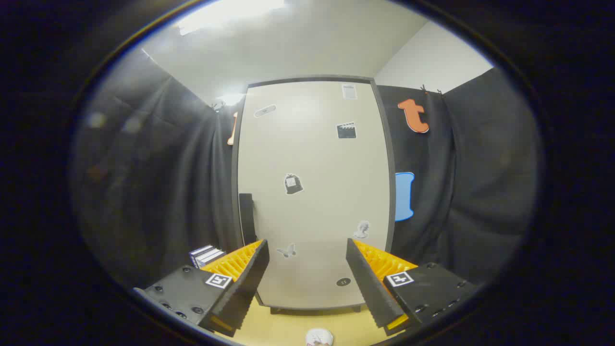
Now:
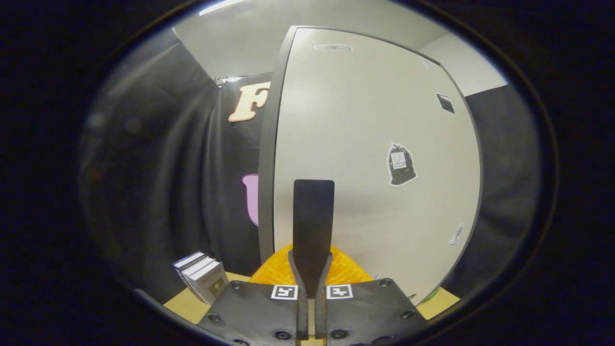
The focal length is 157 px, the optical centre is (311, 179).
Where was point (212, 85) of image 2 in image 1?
[211, 111]
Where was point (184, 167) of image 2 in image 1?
[196, 183]
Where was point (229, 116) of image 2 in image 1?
[228, 139]
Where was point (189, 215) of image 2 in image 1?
[201, 219]
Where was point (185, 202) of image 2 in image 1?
[198, 209]
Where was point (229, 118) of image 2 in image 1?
[228, 141]
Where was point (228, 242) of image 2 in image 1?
[233, 240]
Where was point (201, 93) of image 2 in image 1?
[202, 121]
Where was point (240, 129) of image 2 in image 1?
hidden
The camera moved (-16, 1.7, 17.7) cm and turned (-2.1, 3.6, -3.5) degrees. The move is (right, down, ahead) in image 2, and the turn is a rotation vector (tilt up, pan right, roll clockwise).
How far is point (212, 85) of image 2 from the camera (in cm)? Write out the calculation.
Match in image 1: (211, 111)
Lens distortion: too large to triangulate
Depth ≈ 66.2 cm
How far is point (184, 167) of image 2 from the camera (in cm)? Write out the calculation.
Match in image 1: (196, 183)
Lens distortion: too large to triangulate
Depth ≈ 58.1 cm
